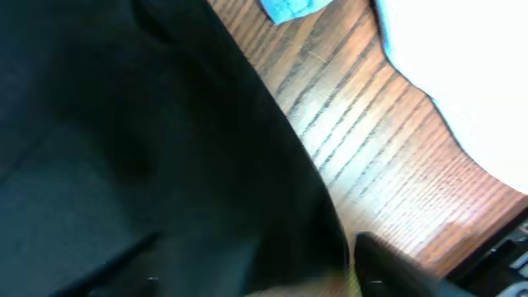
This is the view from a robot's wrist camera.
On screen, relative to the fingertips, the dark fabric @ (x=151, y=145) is higher.
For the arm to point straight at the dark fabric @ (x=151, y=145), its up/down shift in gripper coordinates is 2.6 cm up.
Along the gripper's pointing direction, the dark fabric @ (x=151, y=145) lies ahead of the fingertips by 2.8 cm.
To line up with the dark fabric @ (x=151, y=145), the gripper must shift left.
